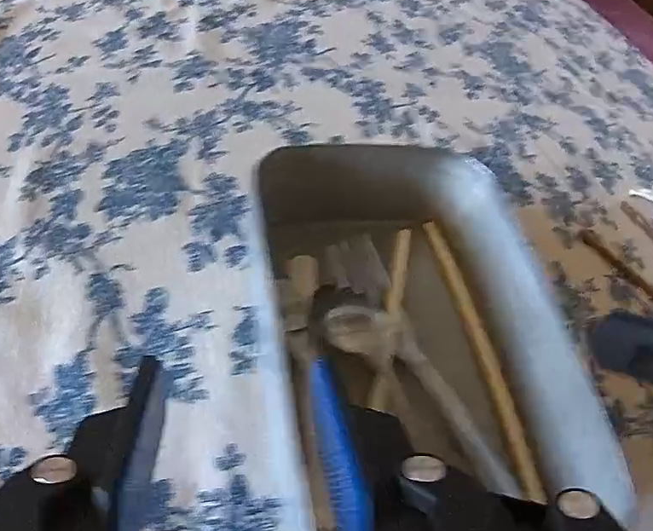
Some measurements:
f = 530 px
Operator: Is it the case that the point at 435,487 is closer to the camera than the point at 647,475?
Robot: Yes
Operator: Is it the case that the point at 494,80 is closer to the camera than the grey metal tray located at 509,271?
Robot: No
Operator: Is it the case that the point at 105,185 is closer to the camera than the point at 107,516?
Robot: No
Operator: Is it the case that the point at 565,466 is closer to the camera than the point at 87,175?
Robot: Yes
